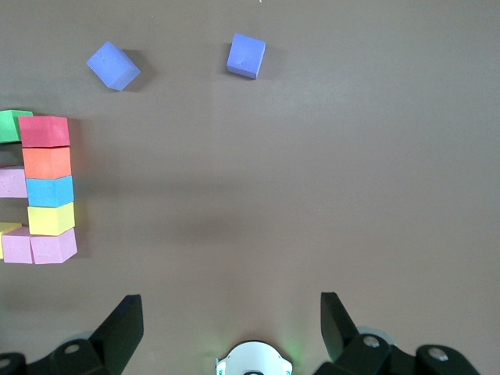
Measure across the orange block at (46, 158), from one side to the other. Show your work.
Physical size: about 6.1 cm
Opposite edges: (46, 148), (47, 178)
Apparent size = sqrt((47 - 46)^2 + (178 - 148)^2) = 30 px
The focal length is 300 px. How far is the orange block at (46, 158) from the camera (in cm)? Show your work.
Distance = focal length * physical size / apparent size = 300 * 6.1 / 30 = 61.0 cm
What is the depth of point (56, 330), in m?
0.750
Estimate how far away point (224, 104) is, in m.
0.639
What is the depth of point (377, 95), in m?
0.632
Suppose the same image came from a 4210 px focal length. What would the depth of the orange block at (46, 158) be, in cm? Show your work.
Distance = focal length * physical size / apparent size = 4210 * 6.1 / 30 = 856.0 cm
